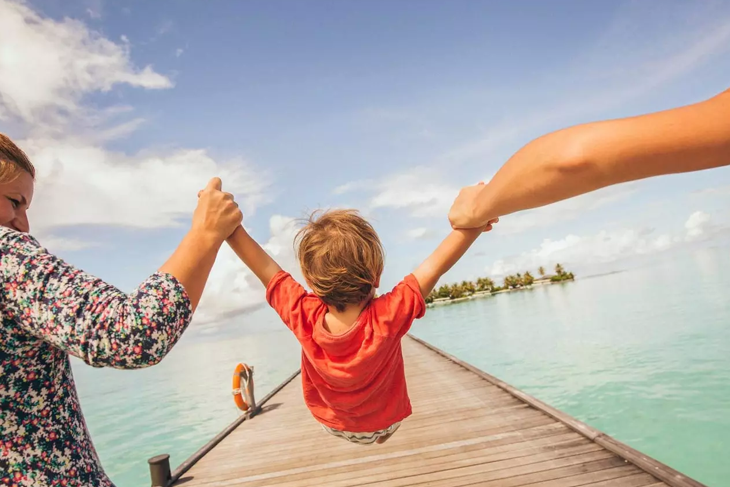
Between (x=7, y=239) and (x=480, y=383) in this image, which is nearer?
(x=7, y=239)

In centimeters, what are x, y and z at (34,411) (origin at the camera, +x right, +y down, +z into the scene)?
(-73, 37, 99)

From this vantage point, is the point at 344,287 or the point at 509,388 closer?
the point at 344,287

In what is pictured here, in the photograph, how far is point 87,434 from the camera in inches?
44.1

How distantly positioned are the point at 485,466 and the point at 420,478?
707mm

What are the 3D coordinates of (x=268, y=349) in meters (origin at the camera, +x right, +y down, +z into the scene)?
(-15.80, 17.55, 75.02)

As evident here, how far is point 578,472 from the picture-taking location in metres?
4.38

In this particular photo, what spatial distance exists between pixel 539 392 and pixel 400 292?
18.1 meters

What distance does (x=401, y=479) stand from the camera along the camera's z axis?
16.0 feet

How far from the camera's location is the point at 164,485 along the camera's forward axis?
5421mm

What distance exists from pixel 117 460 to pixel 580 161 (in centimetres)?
2359

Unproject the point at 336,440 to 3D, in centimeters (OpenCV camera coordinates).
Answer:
(-44, 299, 689)

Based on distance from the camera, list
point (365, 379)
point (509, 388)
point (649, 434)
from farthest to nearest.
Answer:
point (649, 434) > point (509, 388) > point (365, 379)

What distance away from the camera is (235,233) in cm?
188

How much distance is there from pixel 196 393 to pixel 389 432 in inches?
1459

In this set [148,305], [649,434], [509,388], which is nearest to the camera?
[148,305]

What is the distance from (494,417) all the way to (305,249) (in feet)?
18.5

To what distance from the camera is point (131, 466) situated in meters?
18.2

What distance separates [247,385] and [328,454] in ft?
13.0

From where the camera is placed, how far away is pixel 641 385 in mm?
17351

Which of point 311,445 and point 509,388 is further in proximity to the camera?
point 509,388

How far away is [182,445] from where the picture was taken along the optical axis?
19.3 m

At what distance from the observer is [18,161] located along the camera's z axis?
1172 mm
